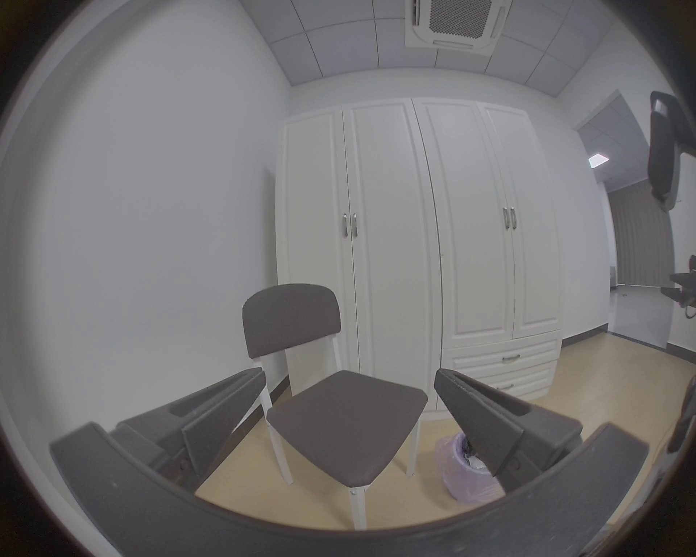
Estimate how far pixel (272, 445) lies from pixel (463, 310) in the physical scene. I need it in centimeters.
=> approx 115.1 centimetres
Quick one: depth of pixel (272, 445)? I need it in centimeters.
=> Roughly 70.8 centimetres from the viewpoint.
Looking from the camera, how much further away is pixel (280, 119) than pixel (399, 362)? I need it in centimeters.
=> 46.5 centimetres more distance.
